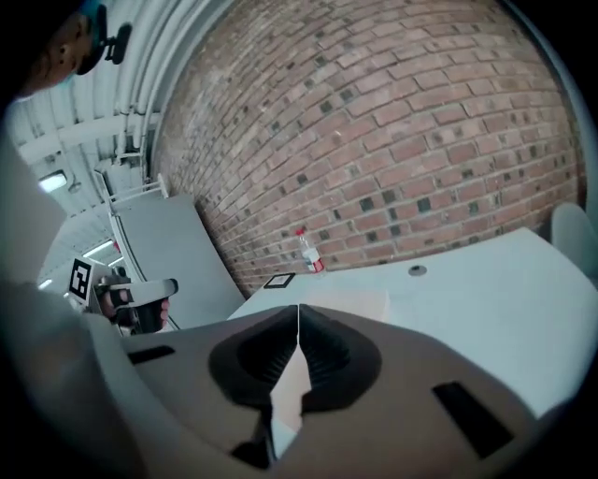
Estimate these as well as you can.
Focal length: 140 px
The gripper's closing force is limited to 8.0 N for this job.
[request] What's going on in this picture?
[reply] A wide-angle camera looks over a gripper at a white table by a brick wall, with a bottle on the table and another hand-held device off to the left.
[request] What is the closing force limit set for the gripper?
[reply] The closing force is limited to 8.0 N.
[request] Depth ordering question: the spot at pixel (343,261) in front of the spot at pixel (215,318) relative to the camera?
[reply] yes
[request] For this image, is the point at (351,304) less than 57 centimetres away from the camera?
[reply] yes
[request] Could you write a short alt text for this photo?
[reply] Fisheye view past a gripper toward a white table against a brick wall.
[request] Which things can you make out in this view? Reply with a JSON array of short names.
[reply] ["brick wall", "white table", "bottle with a red cap", "dark-framed square", "gripper", "hand-held device with a black-and-white marker", "chair", "ceiling lights", "part of a person's face"]
[request] Let me check the distance from the point at (351,304) to the spot at pixel (247,157). A rough figure will do. Say it as you would aloud.
[reply] seventy-three centimetres
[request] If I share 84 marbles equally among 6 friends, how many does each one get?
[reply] Each friend gets 14 marbles.
